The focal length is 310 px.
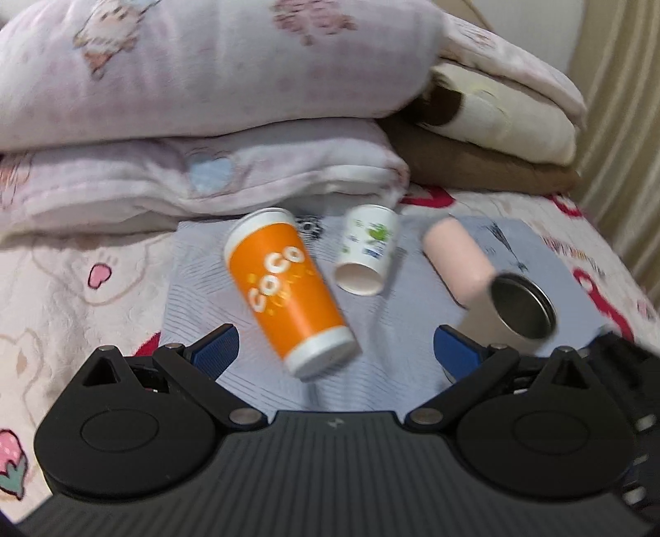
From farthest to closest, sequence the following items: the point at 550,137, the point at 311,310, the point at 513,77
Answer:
the point at 550,137 → the point at 513,77 → the point at 311,310

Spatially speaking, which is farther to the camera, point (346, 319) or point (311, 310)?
point (346, 319)

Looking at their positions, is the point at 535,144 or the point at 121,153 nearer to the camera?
the point at 121,153

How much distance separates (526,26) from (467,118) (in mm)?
852

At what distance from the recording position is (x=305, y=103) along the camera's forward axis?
1.018 feet

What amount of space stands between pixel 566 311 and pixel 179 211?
55.5 centimetres

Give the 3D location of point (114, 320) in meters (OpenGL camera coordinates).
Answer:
(-0.231, -0.068, -0.259)

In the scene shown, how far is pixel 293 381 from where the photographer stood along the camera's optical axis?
24.4 centimetres

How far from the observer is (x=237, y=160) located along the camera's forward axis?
33.3cm

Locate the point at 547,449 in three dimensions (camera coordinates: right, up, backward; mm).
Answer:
(43, -39, -41)

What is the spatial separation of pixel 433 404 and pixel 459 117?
20.38 inches

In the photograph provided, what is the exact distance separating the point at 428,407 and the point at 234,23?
1.060 ft

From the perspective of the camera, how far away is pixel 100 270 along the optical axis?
28.9 centimetres

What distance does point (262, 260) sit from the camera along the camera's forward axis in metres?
0.245

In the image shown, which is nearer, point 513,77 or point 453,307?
point 453,307

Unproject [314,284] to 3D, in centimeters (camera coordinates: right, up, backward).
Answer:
(-1.5, -2.2, -24.5)

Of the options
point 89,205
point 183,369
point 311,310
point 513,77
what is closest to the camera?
point 183,369

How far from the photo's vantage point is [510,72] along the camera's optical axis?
452 millimetres

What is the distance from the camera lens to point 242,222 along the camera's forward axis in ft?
0.862

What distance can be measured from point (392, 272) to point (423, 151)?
0.275 metres

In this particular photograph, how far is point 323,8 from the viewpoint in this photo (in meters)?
0.235

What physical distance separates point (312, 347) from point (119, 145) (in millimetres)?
306

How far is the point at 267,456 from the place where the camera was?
0.048 meters
